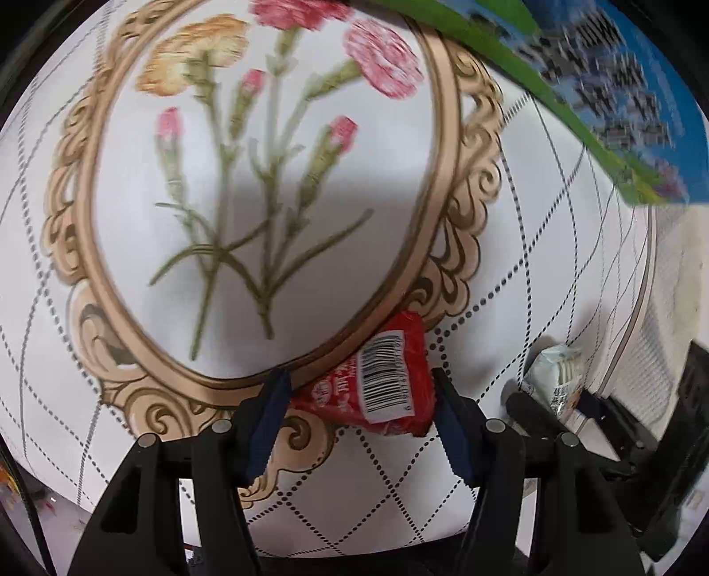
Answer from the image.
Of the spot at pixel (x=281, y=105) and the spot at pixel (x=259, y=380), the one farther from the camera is the spot at pixel (x=259, y=380).
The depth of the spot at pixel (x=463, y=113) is 8.9 centimeters.
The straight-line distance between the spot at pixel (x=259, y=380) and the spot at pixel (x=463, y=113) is 13.5 centimeters.
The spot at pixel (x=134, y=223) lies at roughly 6.4 centimeters from the camera.
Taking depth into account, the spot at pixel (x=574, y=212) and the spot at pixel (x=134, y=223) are 19.7 centimeters apart.
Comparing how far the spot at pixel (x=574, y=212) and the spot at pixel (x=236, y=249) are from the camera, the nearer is the spot at pixel (x=236, y=249).
